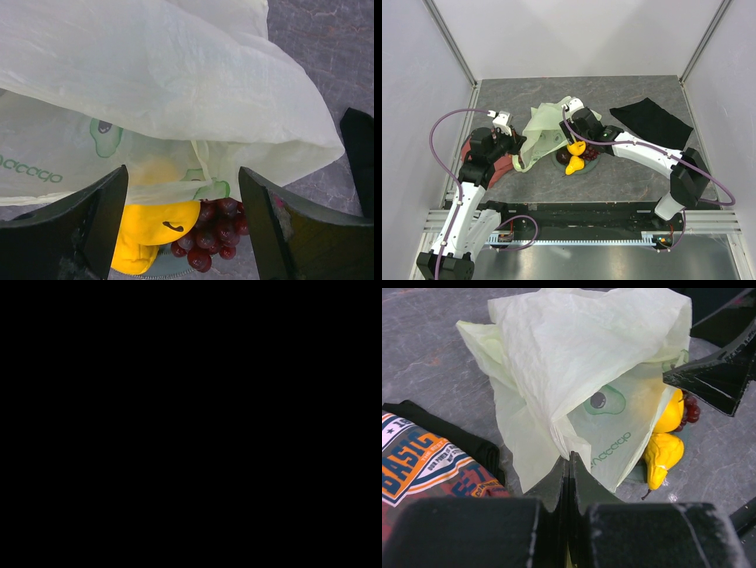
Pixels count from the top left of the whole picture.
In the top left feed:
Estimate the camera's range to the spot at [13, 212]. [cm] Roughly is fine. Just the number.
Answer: 28
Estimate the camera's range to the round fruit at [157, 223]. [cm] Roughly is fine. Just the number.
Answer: 19
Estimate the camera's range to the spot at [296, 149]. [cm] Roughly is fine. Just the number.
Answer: 18
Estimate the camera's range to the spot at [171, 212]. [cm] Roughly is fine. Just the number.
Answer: 19
